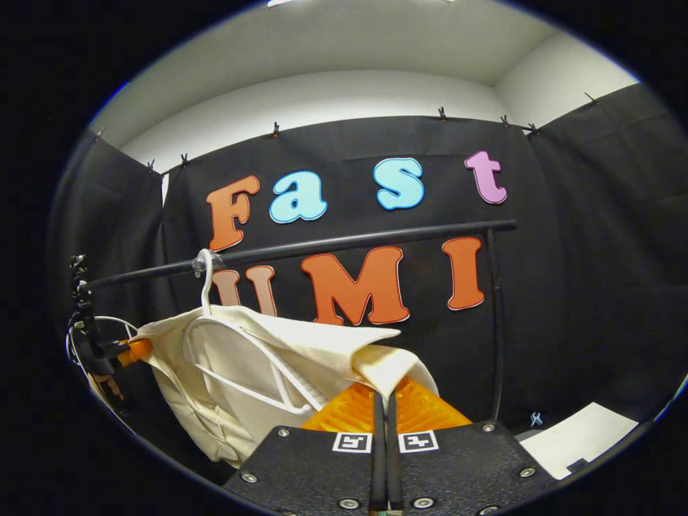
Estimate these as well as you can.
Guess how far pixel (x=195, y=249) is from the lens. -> 0.958 meters
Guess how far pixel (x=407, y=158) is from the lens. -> 0.840 meters
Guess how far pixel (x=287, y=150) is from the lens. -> 0.930 meters
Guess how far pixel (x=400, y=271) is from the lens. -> 0.809 meters
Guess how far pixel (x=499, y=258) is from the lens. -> 0.766 meters
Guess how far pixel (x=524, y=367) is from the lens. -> 0.703 meters
